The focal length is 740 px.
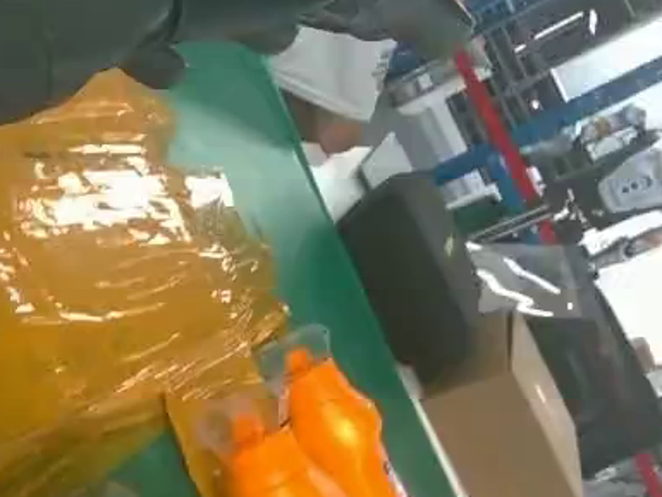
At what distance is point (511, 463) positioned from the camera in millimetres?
913

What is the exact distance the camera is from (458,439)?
36.16 inches

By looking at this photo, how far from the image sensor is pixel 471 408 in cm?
90.8

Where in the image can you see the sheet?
(81,253)

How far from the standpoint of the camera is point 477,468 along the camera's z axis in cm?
92.1
